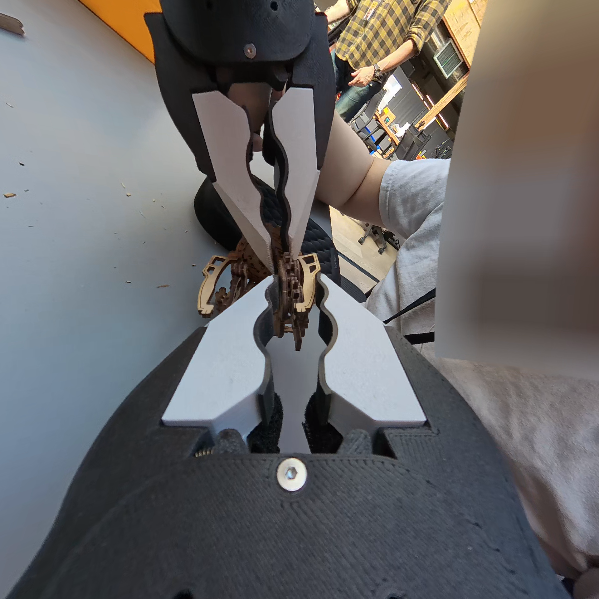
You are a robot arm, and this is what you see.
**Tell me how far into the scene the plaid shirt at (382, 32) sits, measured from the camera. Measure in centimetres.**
191.6 centimetres.

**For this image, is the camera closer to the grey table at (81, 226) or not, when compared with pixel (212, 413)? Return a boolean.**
false

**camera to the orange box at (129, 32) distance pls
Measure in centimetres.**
I'd say 28.4 centimetres.

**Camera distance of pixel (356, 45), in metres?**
Roughly 1.953 metres from the viewpoint.

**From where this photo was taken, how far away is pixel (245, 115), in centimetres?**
Close to 13.3 centimetres.

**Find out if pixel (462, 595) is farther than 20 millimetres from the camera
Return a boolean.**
true

